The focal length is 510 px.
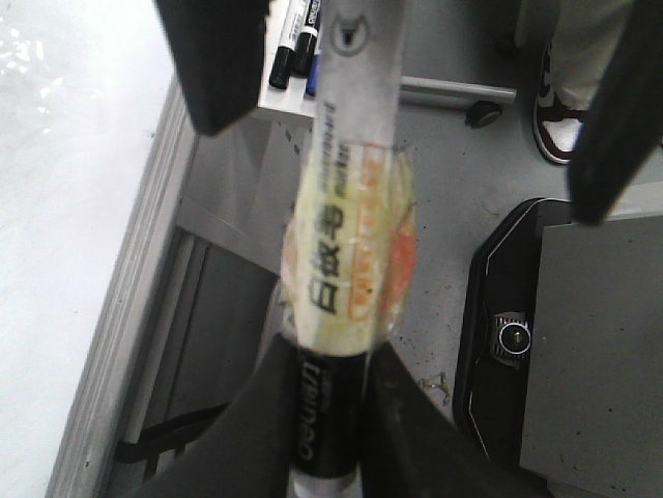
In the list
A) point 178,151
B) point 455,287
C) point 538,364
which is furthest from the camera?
point 455,287

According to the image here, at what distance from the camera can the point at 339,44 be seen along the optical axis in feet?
0.278

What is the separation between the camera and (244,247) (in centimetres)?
46.7

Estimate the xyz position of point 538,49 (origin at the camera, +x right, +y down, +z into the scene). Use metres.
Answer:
(0.434, -0.377, 1.087)

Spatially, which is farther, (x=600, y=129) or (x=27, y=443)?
(x=27, y=443)

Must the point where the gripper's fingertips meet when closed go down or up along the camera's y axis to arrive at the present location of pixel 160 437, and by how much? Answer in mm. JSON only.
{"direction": "down", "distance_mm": 117}

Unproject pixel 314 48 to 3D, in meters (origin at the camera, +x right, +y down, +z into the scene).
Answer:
(-0.014, -0.146, 0.416)

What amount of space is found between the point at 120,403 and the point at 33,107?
13.1cm

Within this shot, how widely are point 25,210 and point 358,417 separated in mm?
174

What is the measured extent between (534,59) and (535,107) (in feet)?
0.342

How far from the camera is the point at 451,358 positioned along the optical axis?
3.198 feet

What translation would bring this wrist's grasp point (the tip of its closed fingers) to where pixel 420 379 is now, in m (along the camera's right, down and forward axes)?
(0.168, 0.254, 0.859)

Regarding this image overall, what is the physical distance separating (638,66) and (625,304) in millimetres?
606

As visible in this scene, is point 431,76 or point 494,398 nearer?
point 494,398

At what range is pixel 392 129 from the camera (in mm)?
90

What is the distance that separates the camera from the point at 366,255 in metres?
0.092

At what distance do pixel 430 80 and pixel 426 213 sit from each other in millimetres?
270

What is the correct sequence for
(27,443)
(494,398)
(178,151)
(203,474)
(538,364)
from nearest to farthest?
(203,474) < (27,443) < (178,151) < (538,364) < (494,398)

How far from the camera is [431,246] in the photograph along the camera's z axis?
103.7cm

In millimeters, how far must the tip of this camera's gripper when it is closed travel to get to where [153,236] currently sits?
151

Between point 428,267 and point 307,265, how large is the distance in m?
0.957

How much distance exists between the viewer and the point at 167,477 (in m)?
0.064

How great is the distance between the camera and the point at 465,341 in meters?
0.939

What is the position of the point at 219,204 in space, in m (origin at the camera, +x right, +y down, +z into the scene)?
(-0.088, -0.018, 0.399)

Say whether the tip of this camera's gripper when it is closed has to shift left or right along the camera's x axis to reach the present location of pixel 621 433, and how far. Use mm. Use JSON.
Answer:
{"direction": "right", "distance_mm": 310}

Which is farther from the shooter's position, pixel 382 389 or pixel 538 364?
pixel 538 364

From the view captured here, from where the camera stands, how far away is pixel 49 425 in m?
0.212
